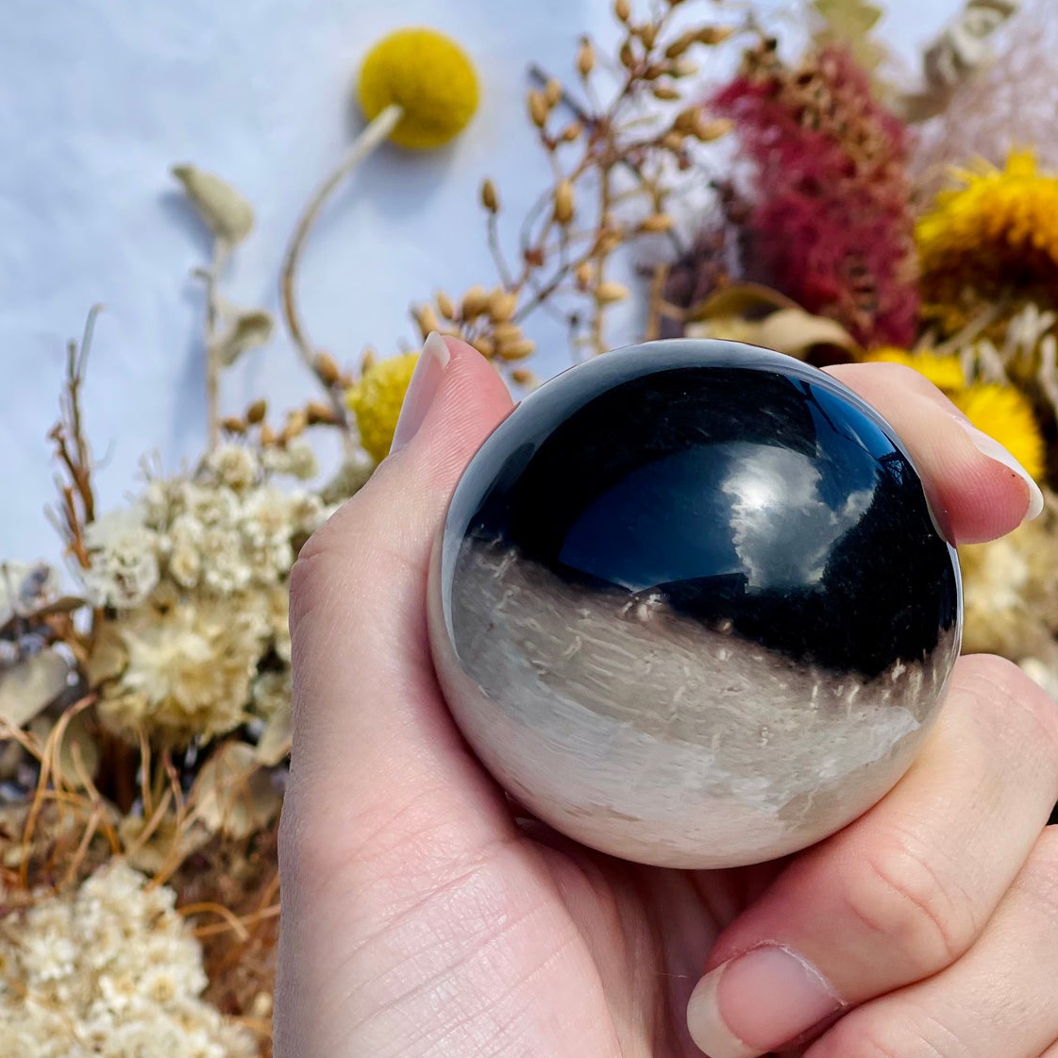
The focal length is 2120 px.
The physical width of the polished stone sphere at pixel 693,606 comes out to 52 millimeters.
